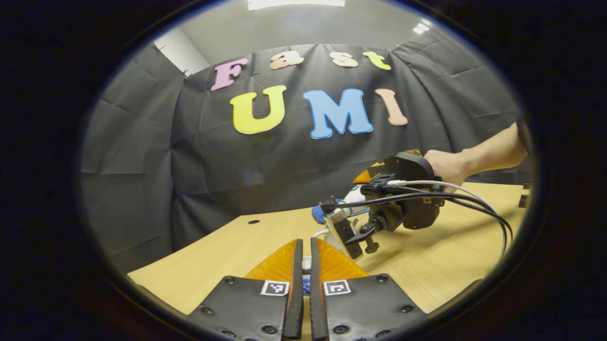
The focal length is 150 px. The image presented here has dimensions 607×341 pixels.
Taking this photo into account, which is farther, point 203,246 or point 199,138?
point 199,138

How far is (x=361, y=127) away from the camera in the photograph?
76.1cm

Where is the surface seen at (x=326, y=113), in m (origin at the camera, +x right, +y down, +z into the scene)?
(0.107, -0.354, 0.748)

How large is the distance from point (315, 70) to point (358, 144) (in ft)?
1.954

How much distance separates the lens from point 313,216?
613 mm

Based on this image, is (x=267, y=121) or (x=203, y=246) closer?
(x=203, y=246)

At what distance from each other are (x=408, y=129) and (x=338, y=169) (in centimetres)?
56.4

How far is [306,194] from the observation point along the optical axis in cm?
78.2

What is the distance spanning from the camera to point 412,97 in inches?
29.73

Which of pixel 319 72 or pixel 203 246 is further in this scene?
pixel 319 72

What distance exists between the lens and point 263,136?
2.427 ft

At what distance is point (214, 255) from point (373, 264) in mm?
412

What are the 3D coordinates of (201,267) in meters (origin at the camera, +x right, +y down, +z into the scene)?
(-0.264, 0.271, 0.240)

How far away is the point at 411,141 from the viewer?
776mm

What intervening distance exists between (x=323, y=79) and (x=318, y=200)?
79.4 centimetres

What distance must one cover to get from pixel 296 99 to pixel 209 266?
0.891 meters

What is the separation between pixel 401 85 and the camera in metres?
0.757

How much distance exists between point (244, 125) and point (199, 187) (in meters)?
0.479

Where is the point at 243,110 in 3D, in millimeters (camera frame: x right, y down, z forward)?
(-345, -396, 730)

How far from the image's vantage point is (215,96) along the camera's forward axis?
0.730 meters

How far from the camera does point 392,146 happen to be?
0.773 meters
